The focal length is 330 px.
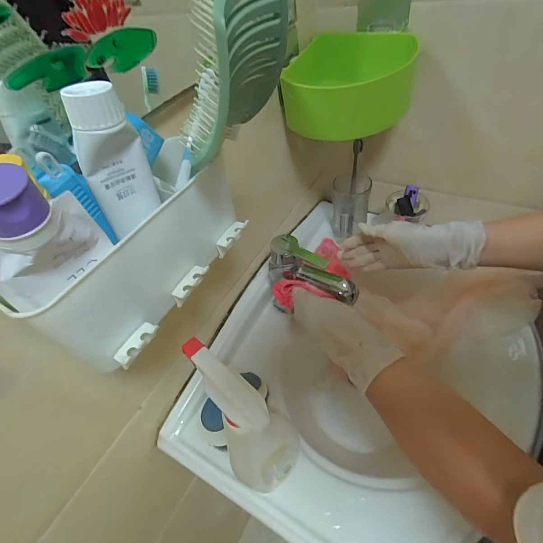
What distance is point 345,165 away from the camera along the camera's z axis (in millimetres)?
761

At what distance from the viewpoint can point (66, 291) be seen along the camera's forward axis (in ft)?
0.711

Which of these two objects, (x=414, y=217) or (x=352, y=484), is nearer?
(x=352, y=484)

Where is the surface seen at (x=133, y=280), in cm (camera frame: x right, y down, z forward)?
(-11.5, 0.8, 27.3)

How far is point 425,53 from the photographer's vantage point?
1.590 ft

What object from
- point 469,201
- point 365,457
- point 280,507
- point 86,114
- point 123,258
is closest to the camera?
point 86,114

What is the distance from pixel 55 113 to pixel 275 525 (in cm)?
50.6

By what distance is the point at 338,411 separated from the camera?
2.069 ft

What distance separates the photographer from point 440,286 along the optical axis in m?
0.618

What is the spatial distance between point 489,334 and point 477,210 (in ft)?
0.781

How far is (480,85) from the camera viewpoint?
497 mm

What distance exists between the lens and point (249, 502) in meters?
0.427

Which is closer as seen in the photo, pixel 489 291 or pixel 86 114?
pixel 86 114

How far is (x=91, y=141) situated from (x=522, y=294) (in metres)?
0.626

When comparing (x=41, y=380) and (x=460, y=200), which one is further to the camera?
(x=460, y=200)

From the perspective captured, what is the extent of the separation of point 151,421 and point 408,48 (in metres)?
0.667

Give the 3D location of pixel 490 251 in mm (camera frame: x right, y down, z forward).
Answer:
(288, -26, 431)

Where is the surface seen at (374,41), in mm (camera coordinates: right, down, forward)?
(159, -356, 507)

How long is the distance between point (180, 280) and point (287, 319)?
30.4 cm

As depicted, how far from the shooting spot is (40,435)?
1.076ft

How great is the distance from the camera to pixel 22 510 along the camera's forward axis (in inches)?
13.15

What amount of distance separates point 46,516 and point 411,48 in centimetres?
76.0

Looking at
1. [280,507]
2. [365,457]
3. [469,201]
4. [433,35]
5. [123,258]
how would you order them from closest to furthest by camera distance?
[123,258], [280,507], [433,35], [365,457], [469,201]
